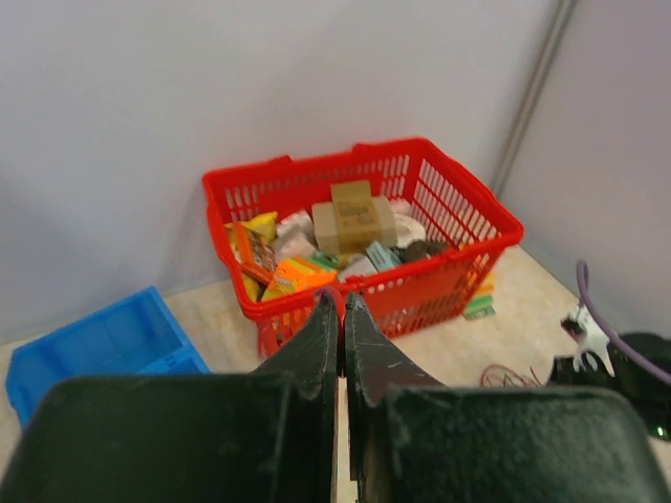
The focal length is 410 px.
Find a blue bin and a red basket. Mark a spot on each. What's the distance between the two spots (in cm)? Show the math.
Blue bin: at (133, 335), depth ≈ 68.8 cm
Red basket: at (409, 298), depth ≈ 65.3 cm
Offset across the image ≈ 46.5 cm
Depth offset = 68.8 − 65.3 = 3.5 cm
Total distance = √(offset across the image² + depth offset²) = √(46.5² + 3.5²) = 46.6 cm
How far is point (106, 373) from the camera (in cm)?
67.7
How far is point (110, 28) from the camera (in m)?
0.50
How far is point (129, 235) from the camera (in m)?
0.70
